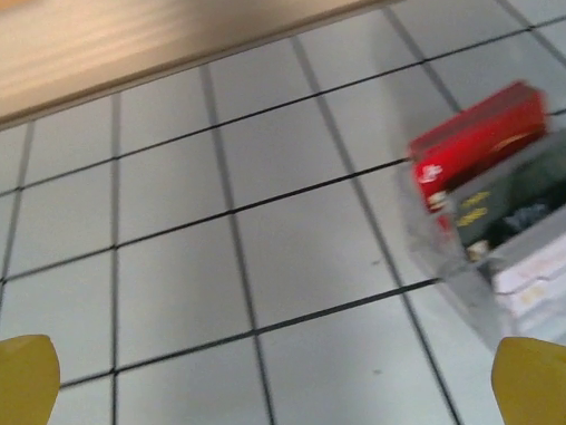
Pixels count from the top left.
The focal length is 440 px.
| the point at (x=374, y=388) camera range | 26.1 centimetres |
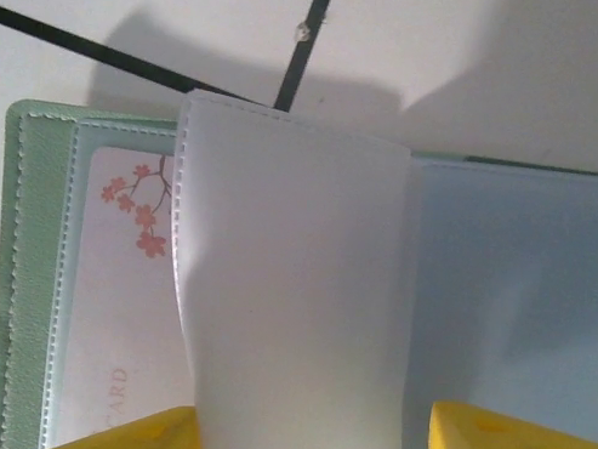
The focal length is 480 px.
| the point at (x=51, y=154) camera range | 11.5 centimetres |
